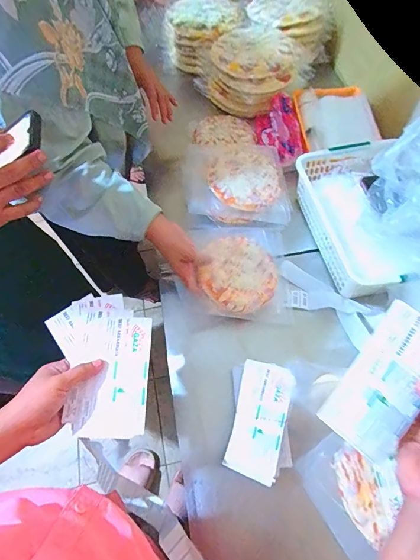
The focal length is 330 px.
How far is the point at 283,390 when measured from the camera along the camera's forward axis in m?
0.508

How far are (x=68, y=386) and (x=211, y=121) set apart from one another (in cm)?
72.2

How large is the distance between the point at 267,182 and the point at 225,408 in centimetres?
43.6

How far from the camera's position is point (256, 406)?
0.500 meters

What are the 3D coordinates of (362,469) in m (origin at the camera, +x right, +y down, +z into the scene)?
(0.225, 0.280, 0.489)

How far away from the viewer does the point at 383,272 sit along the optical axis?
1.800 feet

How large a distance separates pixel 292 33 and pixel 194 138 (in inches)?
16.83

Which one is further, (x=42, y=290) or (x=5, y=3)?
(x=42, y=290)

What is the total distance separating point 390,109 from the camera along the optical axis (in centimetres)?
88.9

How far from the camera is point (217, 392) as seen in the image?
0.572m

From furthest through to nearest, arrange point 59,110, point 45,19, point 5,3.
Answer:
point 59,110 → point 45,19 → point 5,3

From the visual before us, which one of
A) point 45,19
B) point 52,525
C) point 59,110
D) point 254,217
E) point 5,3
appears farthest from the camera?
point 254,217

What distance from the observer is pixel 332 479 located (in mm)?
495

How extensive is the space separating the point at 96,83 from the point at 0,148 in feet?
0.919

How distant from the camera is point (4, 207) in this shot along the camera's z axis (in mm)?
410

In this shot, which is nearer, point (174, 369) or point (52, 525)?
point (52, 525)

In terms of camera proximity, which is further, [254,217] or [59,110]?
[254,217]

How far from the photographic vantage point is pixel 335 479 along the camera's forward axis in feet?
1.620

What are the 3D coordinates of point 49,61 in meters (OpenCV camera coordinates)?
(-0.227, -0.309, 0.468)

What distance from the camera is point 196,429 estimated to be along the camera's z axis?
54.9 centimetres

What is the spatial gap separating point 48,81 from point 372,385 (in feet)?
1.883

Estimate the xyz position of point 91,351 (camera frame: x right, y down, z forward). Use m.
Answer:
(-0.151, 0.092, 0.422)

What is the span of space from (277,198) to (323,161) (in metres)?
0.138
